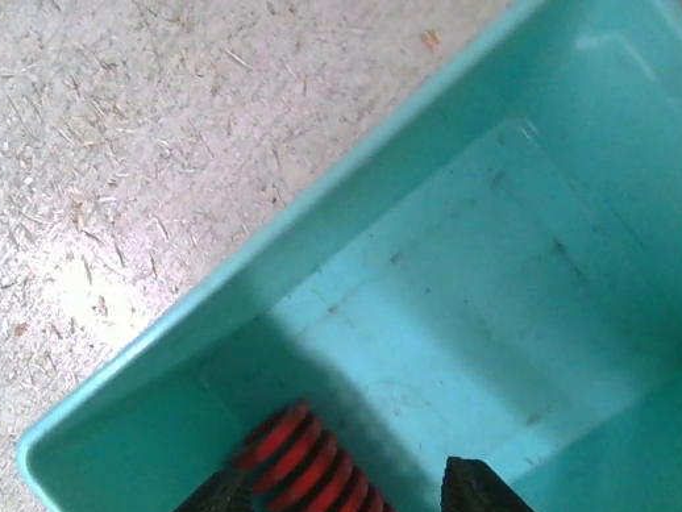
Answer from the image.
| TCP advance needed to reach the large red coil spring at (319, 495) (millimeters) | 33 |
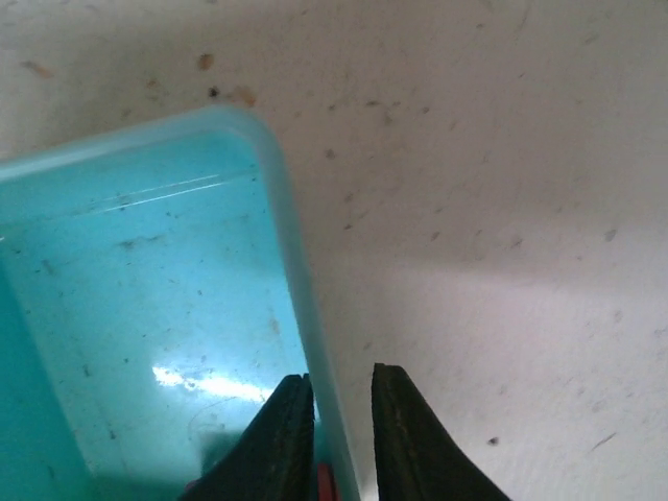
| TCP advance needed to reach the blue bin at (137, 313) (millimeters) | 35 |
